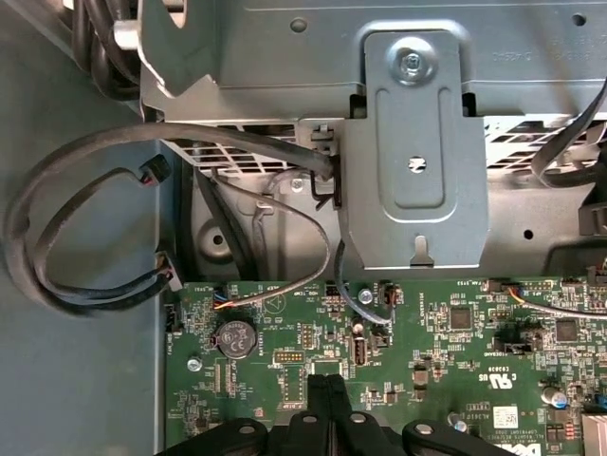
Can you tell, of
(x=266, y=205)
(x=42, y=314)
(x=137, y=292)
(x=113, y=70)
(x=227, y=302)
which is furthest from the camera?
(x=266, y=205)

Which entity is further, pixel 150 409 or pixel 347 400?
pixel 150 409

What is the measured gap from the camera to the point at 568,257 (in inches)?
8.71

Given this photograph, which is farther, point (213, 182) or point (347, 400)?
point (213, 182)

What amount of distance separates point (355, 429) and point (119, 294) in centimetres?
10.1

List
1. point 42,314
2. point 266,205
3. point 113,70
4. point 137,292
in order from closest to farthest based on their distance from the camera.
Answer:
point 42,314 → point 113,70 → point 137,292 → point 266,205

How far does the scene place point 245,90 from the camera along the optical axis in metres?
0.133

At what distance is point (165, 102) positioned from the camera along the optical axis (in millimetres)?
134

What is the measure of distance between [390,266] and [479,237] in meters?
0.032

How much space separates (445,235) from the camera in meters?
0.127

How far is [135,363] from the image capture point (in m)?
0.177

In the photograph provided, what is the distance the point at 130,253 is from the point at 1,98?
8.4 cm

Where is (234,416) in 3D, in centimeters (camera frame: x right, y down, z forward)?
(-3.8, 10.0, 20.4)

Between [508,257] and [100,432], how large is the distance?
225 millimetres

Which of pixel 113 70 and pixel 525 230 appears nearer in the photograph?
pixel 113 70

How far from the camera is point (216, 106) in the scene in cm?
13.3

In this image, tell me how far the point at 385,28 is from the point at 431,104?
0.032 meters

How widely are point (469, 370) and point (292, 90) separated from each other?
0.172 metres

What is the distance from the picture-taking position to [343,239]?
0.483 ft

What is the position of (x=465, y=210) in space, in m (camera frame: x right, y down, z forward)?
(0.055, -0.008, 0.127)

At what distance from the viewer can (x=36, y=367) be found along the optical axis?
0.112 meters

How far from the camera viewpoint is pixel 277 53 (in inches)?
5.22

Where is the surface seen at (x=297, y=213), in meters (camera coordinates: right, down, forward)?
(-0.003, -0.010, 0.193)
